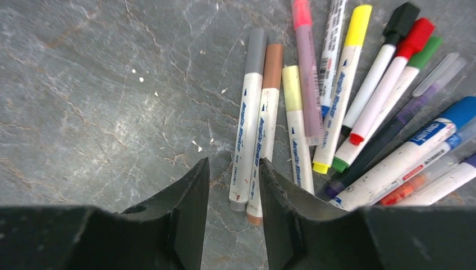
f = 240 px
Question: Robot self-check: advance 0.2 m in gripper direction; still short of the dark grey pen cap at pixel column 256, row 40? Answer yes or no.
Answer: No

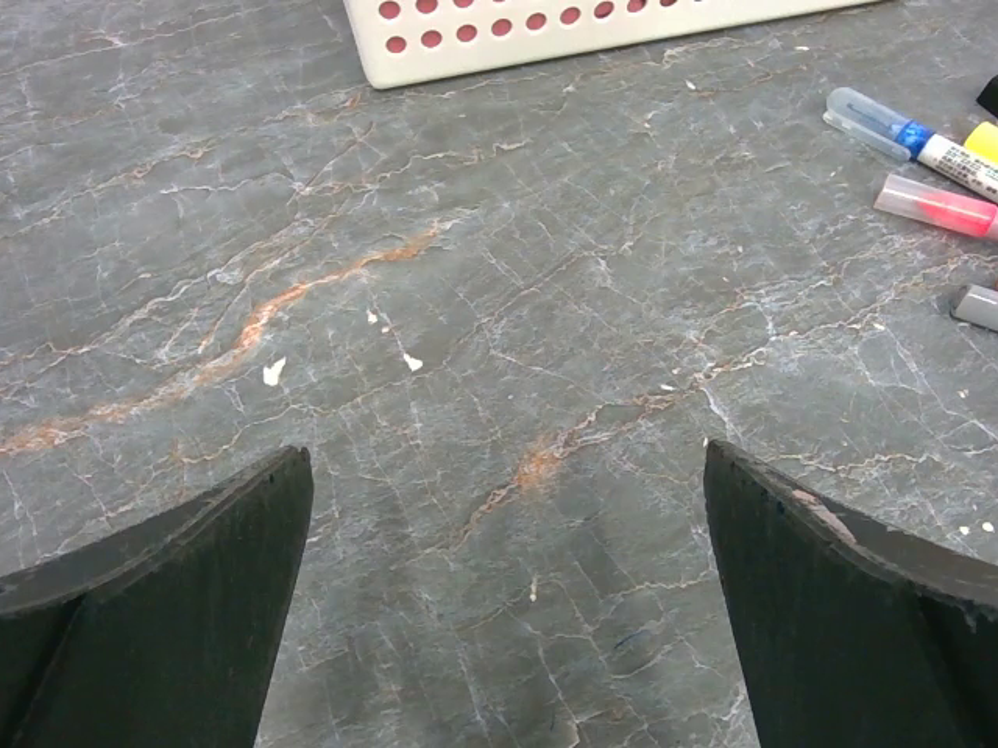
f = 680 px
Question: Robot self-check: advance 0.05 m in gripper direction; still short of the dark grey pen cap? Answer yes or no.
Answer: Yes

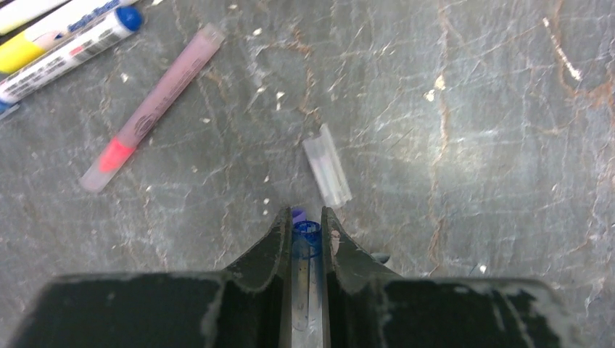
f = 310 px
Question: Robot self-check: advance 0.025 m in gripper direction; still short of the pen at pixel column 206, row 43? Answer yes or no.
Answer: Yes

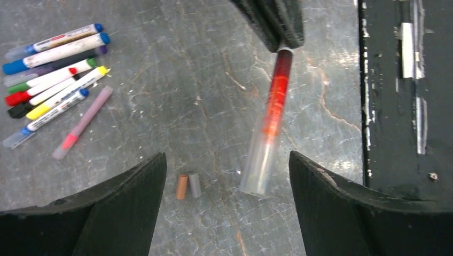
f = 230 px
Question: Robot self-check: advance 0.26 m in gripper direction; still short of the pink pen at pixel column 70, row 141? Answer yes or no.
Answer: No

